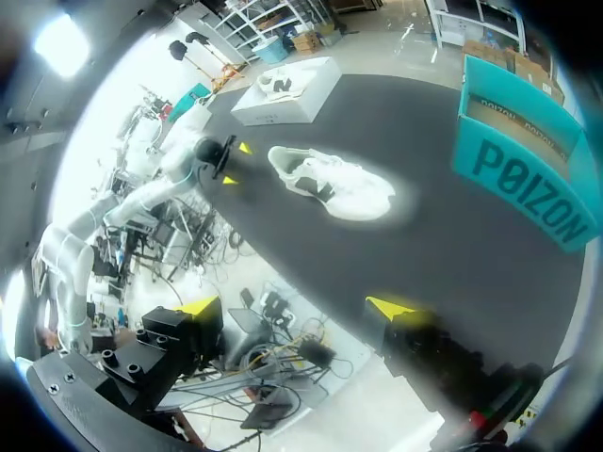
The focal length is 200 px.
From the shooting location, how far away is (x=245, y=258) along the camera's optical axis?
157.6cm

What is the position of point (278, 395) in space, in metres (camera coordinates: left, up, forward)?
(0.084, -0.843, 0.733)

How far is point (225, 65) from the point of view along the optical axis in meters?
3.484

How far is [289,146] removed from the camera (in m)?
0.577

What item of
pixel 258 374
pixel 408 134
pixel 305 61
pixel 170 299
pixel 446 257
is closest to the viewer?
pixel 446 257

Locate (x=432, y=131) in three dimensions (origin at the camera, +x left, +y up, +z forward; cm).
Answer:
(-33.3, 23.5, 35.3)

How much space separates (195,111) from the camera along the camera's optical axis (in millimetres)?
1026

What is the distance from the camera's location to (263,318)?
1158 mm

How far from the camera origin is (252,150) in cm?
67.6

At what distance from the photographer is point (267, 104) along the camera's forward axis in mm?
561

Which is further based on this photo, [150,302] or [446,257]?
[150,302]

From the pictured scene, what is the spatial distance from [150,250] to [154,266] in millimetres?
459

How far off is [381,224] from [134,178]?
422.3 cm

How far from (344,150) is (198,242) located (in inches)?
76.08

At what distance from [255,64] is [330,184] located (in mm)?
4932

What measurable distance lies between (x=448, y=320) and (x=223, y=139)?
3.425ft

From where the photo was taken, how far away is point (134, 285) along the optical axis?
318.9 centimetres

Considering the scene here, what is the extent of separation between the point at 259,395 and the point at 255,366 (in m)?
0.224

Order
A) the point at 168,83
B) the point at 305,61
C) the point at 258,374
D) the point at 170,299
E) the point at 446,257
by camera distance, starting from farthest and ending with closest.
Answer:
the point at 168,83 → the point at 170,299 → the point at 258,374 → the point at 305,61 → the point at 446,257

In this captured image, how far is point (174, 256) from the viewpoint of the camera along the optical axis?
1.853m

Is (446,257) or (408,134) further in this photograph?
(408,134)

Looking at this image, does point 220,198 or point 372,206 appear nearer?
point 372,206

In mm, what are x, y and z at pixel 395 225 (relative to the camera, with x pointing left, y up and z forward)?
(-195, 5, 353)
